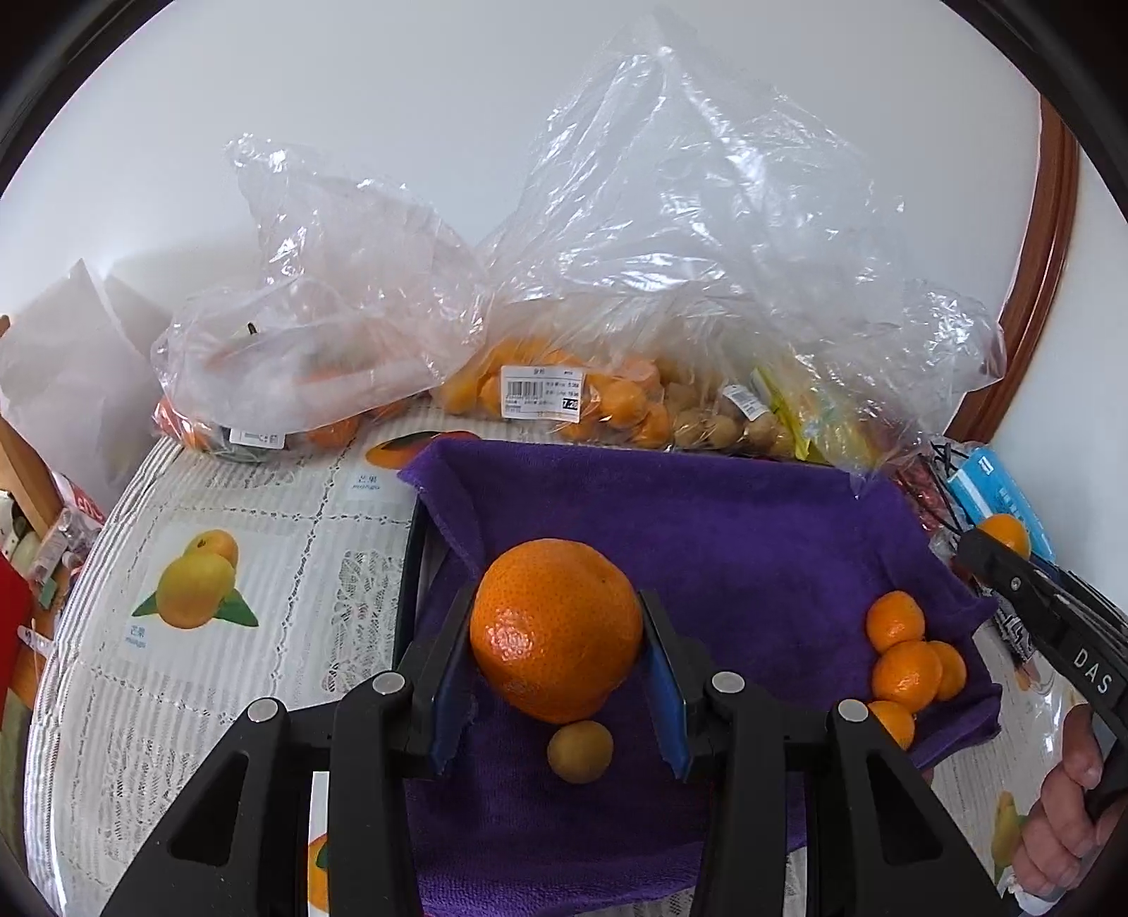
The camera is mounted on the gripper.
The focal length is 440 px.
the large round orange @ column 554, row 618 how wide
I need it in mm. A rough figure will do. Roughly 41 mm.
Is it the purple towel @ column 765, row 561 or the large round orange @ column 554, row 618 that's farther from the camera? The farther one is the purple towel.
How much is the distance from the large round orange @ column 554, row 618 to the purple towel @ column 765, row 561 (mm)? A rough figure will do. 197 mm
